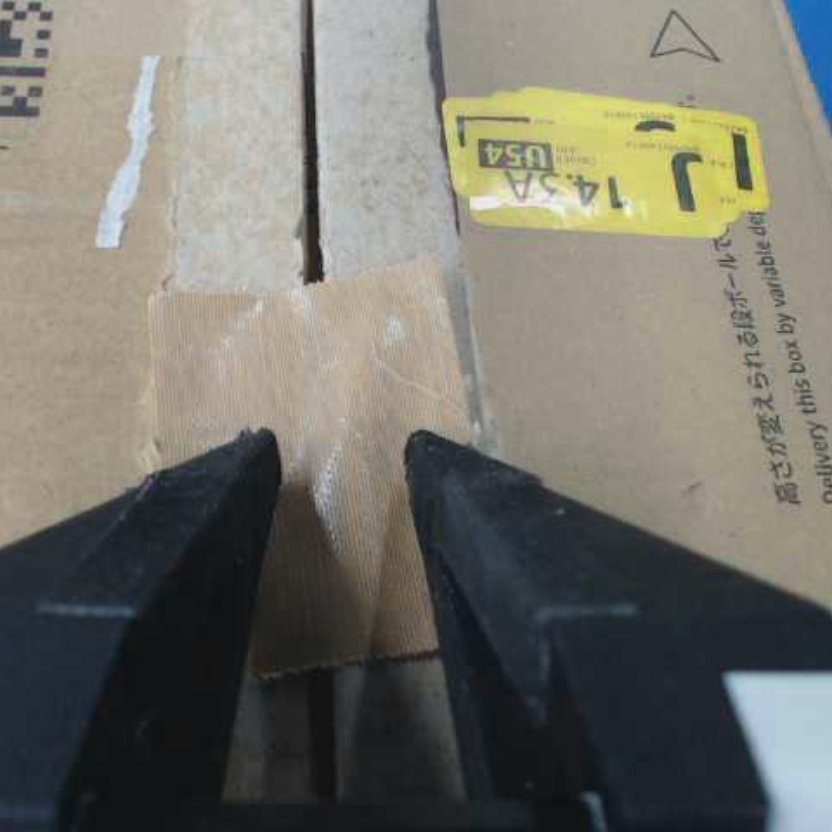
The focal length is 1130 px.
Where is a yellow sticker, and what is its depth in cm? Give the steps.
Location: (680, 172)
Opposite edges: (450, 153), (763, 171)
Apparent span = sqrt((763 - 450)**2 + (171 - 153)**2) = 314 px
Physical span ~ 6.1 cm
Depth = focal length * physical span / apparent span = 1130 * 6.1 / 314 = 22.0 cm
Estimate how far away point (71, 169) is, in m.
0.198
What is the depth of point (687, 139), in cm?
21.3
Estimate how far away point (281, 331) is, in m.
0.181
